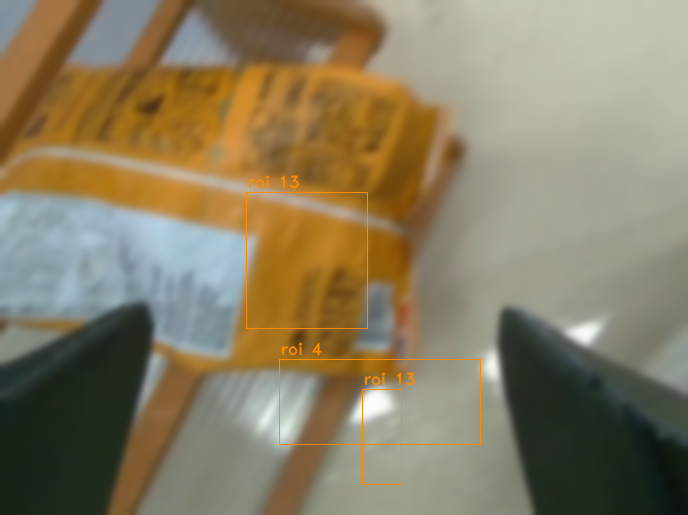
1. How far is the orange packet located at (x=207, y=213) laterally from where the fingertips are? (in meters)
left 0.065
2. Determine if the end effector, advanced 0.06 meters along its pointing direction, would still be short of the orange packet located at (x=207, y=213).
yes
